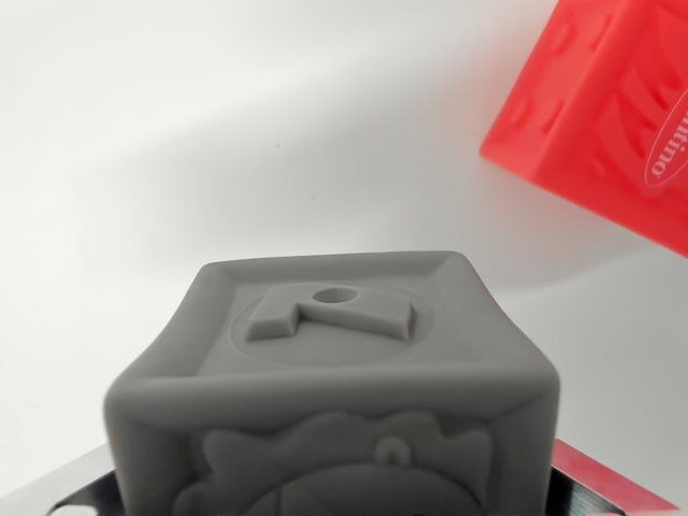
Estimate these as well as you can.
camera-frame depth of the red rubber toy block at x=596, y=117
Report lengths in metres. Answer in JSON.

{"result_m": 0.126}

